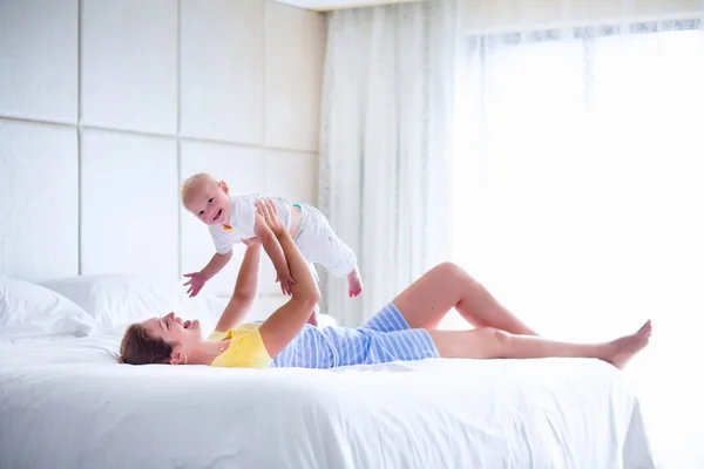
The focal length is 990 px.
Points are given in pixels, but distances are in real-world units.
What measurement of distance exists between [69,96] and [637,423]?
251 centimetres

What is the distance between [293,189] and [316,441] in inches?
136

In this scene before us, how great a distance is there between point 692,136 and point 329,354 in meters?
2.52

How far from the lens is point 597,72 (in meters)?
4.82

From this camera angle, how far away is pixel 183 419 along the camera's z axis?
206 cm

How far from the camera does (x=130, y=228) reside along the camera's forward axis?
4.27 metres

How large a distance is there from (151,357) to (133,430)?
0.51 metres

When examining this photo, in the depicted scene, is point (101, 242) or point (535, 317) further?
point (535, 317)

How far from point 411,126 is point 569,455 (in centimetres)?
294

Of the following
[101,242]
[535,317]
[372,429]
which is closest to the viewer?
[372,429]

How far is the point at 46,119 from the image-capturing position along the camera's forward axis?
388 centimetres

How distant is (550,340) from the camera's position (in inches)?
122

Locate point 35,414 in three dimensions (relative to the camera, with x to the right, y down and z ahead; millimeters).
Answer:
(-719, 409, 2256)

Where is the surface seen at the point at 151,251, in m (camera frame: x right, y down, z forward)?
(-0.88, 0.08, 4.38)

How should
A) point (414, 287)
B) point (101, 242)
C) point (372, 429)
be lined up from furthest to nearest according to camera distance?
point (101, 242) > point (414, 287) > point (372, 429)

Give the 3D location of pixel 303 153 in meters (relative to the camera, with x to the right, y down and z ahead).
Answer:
(-0.27, -0.45, 5.42)

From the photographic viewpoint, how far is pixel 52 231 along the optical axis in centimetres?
390

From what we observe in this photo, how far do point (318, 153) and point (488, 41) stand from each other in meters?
1.13

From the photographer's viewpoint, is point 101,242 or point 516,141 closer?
point 101,242

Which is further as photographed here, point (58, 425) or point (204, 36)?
point (204, 36)

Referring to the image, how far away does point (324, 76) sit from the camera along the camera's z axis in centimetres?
552

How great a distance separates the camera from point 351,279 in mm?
3598

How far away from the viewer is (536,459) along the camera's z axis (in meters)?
2.45
